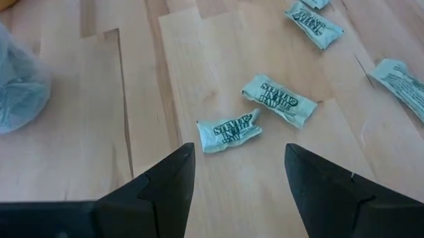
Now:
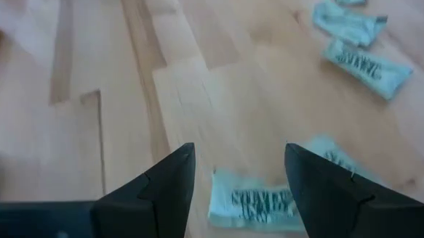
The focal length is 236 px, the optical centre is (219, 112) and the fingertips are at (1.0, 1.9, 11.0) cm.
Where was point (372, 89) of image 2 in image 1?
[313, 41]
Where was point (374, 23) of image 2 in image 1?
out of view
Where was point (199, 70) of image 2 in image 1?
[194, 19]
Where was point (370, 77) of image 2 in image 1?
[314, 32]
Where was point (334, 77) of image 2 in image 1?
[291, 31]
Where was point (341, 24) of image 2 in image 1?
out of view
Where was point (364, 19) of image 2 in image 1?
out of view
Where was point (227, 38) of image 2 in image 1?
out of view
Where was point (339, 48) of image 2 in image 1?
[298, 9]
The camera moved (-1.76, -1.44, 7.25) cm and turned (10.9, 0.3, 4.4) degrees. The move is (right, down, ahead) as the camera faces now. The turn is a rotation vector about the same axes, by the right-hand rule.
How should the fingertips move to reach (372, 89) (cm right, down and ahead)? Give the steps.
In image 1: (313, 41)
Lens distortion: small
With the camera's turn undone = (313, 41) rotated by (-10.9, -0.3, -4.4) degrees = (304, 81)
Shift in x = 304 − 372 = -68 px
Pixels from centre = 304 − 219 = 85 px
Depth = (focal length × move right − pixels from centre × move ahead) ÷ shift = (236 × (-1.76) − 85 × 7.25) ÷ (-68) = (-415.36 − 616.25) ÷ (-68) = -1031.61 ÷ (-68) = 15.2 cm
Right of the camera = (x − centre x) × depth ÷ focal length = (372 − 219) × 15.2 ÷ 236 = 9.9 cm
Down from the camera = (y − centre y) × depth ÷ focal length = (89 − 112) × 15.2 ÷ 236 = -1.5 cm
Offset = (right, down, depth) − fingertips = (9.9, -1.5, 15.2) − (1.0, 1.9, 11.0) = (8.9, -3.4, 4.2) cm
Between the fingers? no
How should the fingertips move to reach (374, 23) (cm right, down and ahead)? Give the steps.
In image 1: out of view, so can't triangulate
Depth by eye ≈ 17.6 cm
Right of the camera ≈ 11.7 cm
Down from the camera ≈ -6.7 cm
Offset = (right, down, depth) − fingertips = (11.7, -6.7, 17.6) − (1.0, 1.9, 11.0) = (10.7, -8.6, 6.6) cm
Between the fingers? no
